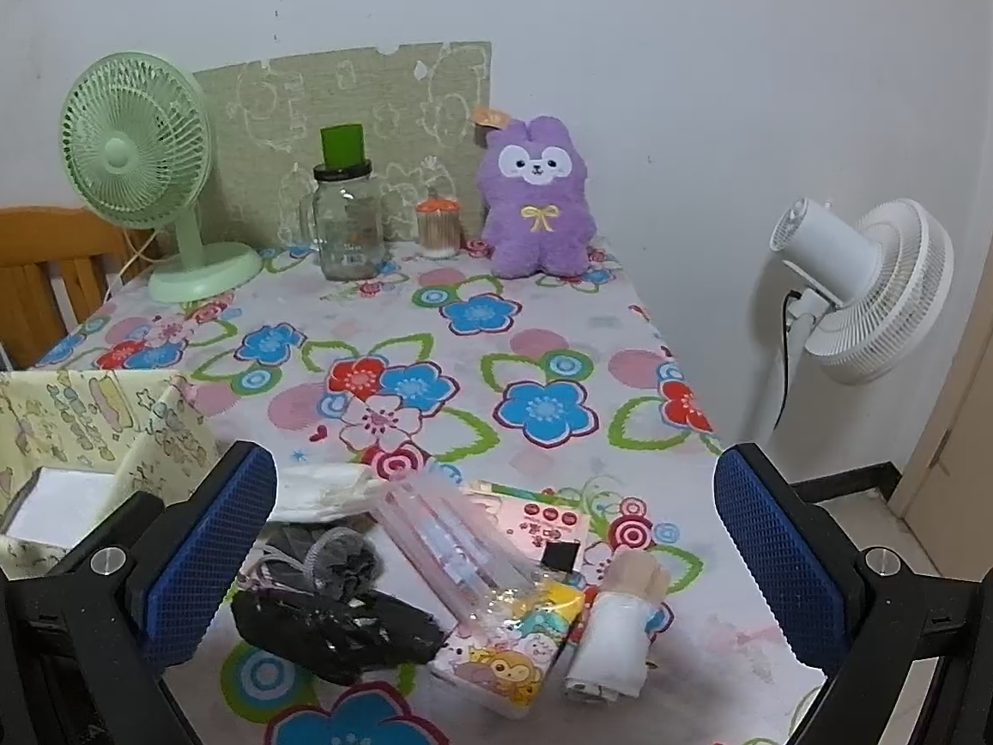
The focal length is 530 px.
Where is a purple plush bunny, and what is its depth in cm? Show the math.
Position in the image: (539, 225)
Edge pixels: (487, 203), (585, 193)
Apparent span = √((585 − 487)² + (203 − 193)²) = 99 px
True span ≈ 12.2 cm
Distance from the camera = focal length × true span ÷ apparent span = 530 × 12.2 ÷ 99 = 65.3 cm
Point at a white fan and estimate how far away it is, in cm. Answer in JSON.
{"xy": [877, 279], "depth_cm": 57.8}
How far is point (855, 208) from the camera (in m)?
0.76
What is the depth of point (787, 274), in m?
0.81
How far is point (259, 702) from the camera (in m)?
0.18
